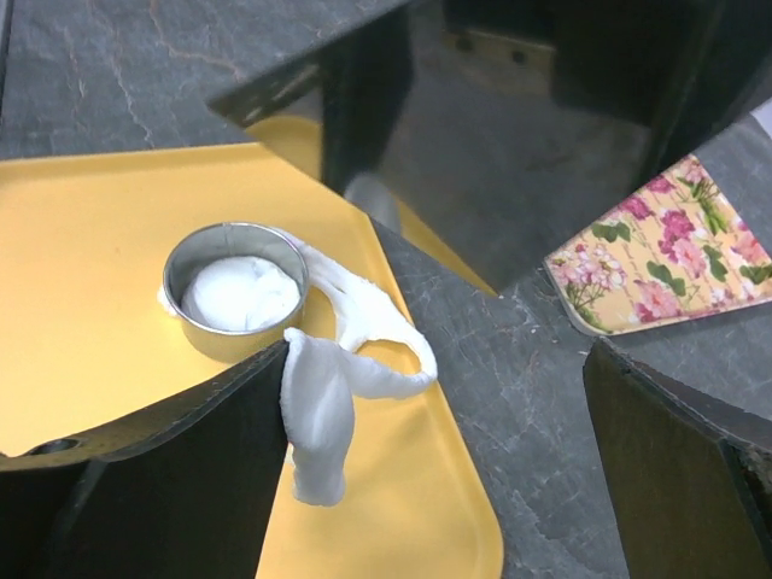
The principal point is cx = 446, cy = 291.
Relative to the gripper's fingertips, what are the x, y and z of the white dough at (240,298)? Camera axes x right, y down, z forward; units cm. [-11.0, -1.3, 13.2]
